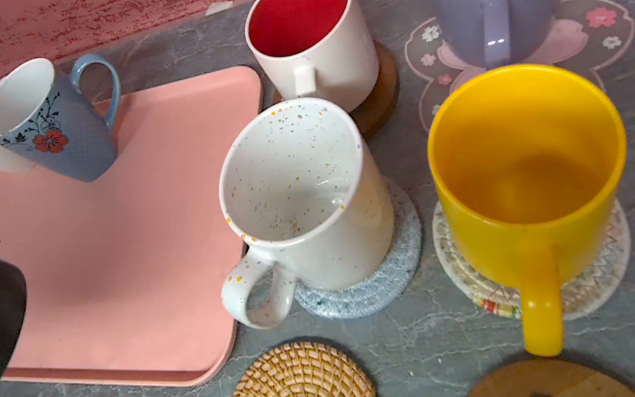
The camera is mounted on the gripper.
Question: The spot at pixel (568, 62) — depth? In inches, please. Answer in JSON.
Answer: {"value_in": 13.8}

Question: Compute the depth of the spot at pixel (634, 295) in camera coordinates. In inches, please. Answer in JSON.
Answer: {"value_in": 11.2}

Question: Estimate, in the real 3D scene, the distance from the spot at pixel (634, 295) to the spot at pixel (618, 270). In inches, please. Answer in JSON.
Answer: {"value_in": 0.5}

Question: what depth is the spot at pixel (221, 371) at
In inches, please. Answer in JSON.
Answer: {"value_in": 13.7}

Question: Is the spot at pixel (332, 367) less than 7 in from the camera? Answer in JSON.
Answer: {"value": false}

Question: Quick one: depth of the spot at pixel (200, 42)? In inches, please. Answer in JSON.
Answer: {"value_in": 20.3}

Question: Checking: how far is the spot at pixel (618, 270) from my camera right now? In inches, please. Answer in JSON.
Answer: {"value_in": 11.3}

